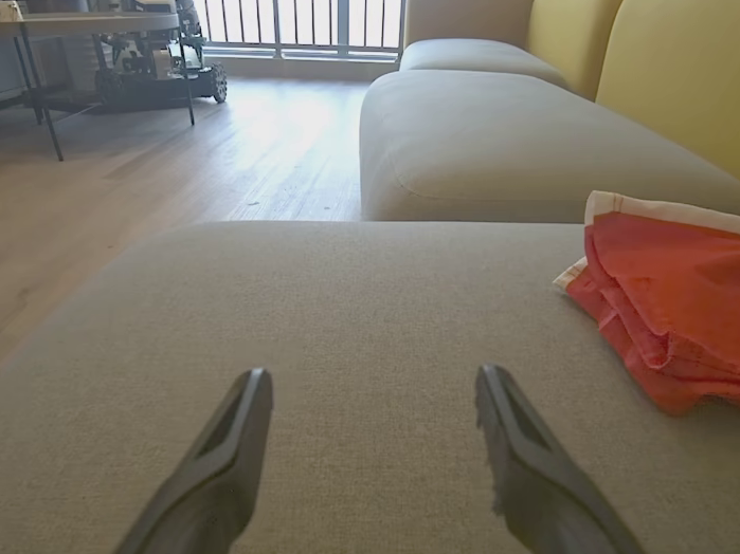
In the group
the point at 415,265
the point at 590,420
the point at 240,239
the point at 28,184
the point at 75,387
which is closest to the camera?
the point at 590,420

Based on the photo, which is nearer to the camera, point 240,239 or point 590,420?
point 590,420

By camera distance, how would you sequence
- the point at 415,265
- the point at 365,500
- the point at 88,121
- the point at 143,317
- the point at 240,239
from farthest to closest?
the point at 88,121 → the point at 240,239 → the point at 415,265 → the point at 143,317 → the point at 365,500

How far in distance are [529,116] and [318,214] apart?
734mm

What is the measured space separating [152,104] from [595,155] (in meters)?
2.479

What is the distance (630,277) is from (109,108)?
295.4cm

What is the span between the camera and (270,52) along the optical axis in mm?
3836

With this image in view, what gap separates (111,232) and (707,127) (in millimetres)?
1439

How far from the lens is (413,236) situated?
0.480 metres

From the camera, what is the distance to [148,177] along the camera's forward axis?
183.9cm

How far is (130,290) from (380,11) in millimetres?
3792

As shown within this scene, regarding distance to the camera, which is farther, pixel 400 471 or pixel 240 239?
pixel 240 239

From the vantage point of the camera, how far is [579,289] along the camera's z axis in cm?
35.5

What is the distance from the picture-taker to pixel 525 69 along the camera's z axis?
1.771 m

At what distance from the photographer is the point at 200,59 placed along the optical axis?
286.0 cm

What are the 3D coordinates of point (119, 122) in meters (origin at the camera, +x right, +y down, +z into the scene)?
(-1.210, -0.748, 2.513)

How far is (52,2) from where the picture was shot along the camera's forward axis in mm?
2545

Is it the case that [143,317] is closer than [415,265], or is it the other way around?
[143,317]

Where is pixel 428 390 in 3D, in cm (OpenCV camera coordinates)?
(3.2, 6.4, 28.9)

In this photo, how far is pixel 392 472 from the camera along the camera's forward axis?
24.4 cm

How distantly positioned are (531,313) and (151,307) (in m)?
0.272

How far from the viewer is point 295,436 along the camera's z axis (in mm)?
262

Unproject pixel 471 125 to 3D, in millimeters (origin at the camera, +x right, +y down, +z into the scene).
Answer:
(187, -281, 976)
